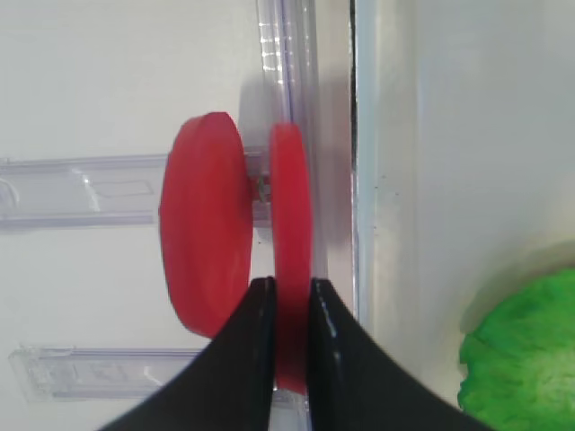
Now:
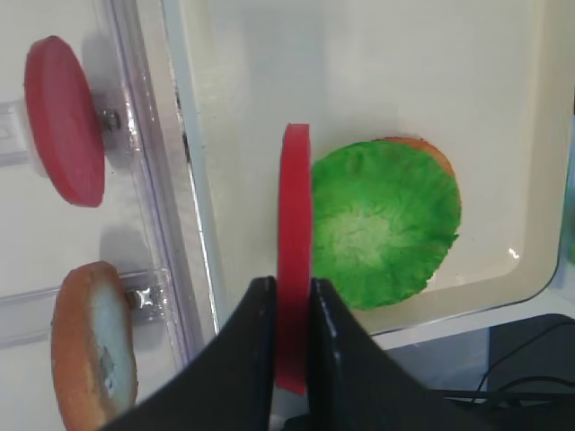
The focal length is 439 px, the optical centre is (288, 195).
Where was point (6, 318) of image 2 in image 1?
[134, 370]
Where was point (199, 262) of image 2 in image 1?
hidden
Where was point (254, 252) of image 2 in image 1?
[417, 357]
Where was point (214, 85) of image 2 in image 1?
[403, 152]
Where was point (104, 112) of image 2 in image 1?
[258, 180]
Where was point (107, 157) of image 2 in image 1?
[256, 228]
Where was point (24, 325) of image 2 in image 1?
[151, 380]
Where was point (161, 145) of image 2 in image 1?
[320, 219]
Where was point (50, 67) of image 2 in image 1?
[199, 171]
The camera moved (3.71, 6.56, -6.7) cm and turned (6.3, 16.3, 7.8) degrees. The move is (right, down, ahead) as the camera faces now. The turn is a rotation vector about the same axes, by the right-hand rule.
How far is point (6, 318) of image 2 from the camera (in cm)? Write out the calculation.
In image 1: (134, 370)
Lens distortion: small
Corrected for the turn = (134, 370) rotated by (-6.3, -16.3, -7.8) degrees = (-5, 496)
Shift in y = 496 − 318 = 178 px
Pixels from centre = 496 − 195 = 301 px
Depth = (focal length × move down − pixels from centre × move ahead) ÷ shift = (439 × 6.56 − 301 × (-6.7)) ÷ 178 = (2879.84 − (-2016.7)) ÷ 178 = 4896.54 ÷ 178 = 27.5 cm
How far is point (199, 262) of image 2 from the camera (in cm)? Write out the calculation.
In image 1: hidden, so can't triangulate
Depth by eye ≈ 29.2 cm
